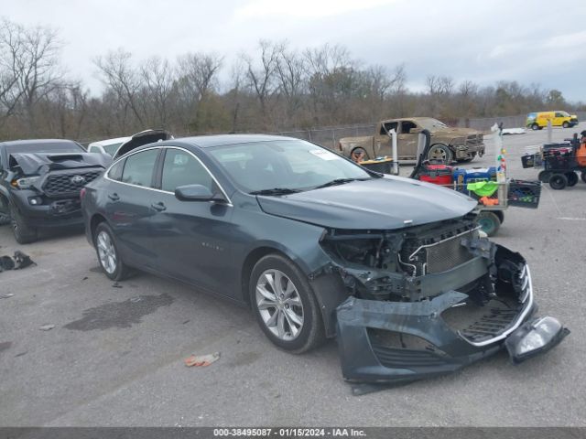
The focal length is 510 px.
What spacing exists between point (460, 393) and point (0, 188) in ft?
31.2

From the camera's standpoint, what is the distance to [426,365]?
3.24 meters

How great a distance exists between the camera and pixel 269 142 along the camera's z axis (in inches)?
204

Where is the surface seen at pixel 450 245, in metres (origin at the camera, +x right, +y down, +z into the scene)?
(1.19, 0.20, 3.85)

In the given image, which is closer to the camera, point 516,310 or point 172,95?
point 516,310

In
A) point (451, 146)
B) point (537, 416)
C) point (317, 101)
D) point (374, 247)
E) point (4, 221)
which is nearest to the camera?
point (537, 416)

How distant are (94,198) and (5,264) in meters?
2.23

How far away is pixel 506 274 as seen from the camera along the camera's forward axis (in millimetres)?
4285

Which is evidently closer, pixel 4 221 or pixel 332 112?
pixel 4 221

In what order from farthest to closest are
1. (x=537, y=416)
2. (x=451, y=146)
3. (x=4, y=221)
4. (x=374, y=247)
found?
1. (x=451, y=146)
2. (x=4, y=221)
3. (x=374, y=247)
4. (x=537, y=416)

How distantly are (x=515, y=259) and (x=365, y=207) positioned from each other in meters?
1.54

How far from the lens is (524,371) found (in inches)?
132

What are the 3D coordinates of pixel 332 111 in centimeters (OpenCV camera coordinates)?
(469, -1277, 5950)

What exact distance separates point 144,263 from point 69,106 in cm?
4276

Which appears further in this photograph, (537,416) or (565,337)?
(565,337)

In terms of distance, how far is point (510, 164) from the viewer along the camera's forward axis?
16.8 meters

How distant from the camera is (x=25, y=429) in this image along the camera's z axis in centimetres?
321

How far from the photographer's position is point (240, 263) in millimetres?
4113

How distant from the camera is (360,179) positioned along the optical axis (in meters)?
4.88

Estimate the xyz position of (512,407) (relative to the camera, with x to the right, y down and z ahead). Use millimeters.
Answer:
(1300, 1116, 2998)

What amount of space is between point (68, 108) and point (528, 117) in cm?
4416

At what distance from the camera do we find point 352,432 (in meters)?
2.90

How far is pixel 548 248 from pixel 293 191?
391cm
